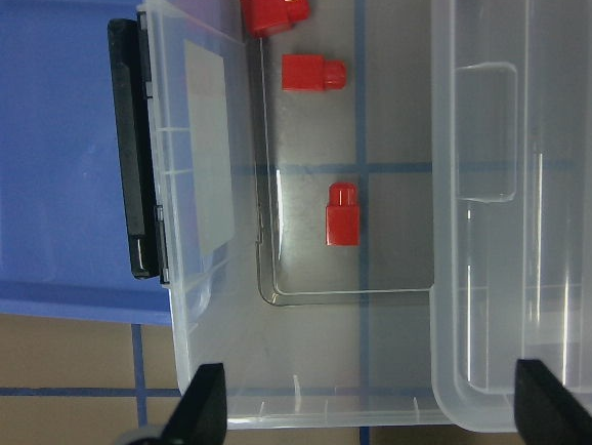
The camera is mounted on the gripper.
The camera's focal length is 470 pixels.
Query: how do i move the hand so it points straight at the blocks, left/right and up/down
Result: 0.1in left; 0.6in up
